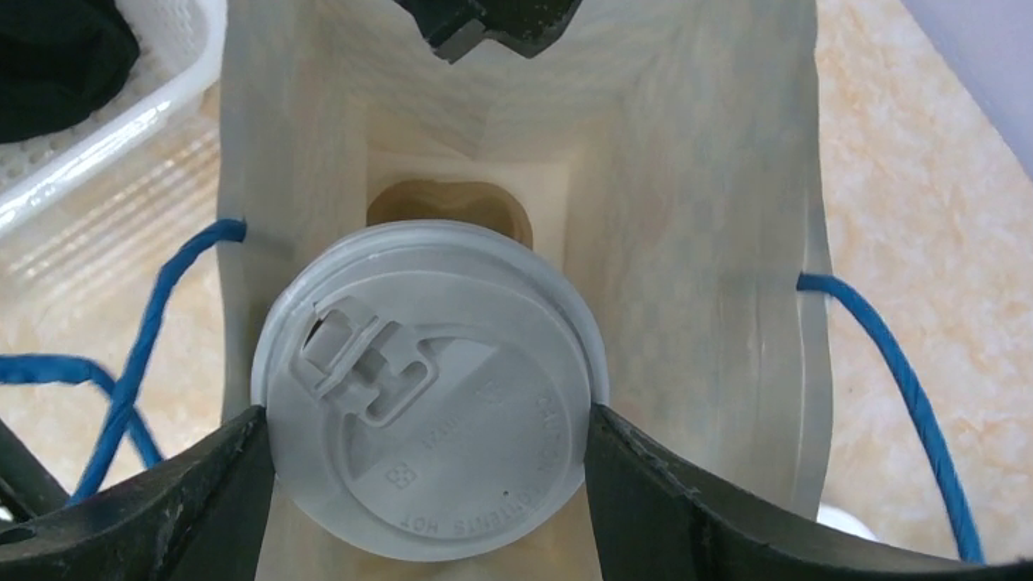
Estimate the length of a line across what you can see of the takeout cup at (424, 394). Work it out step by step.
Physical size ≈ 8.1 cm
Endpoints: (388, 555), (464, 223)
Size in pixels = √((464 - 388)² + (555 - 223)²) = 341 px
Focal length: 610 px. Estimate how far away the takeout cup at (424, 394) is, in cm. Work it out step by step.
Distance = focal length × physical size / size in pixels = 610 × 8.1 / 341 = 14.5 cm
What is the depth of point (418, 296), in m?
0.135
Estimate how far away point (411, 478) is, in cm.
14.6
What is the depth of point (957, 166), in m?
0.478
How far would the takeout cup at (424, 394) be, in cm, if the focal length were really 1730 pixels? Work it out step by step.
Distance = focal length × physical size / size in pixels = 1730 × 8.1 / 341 = 41.1 cm
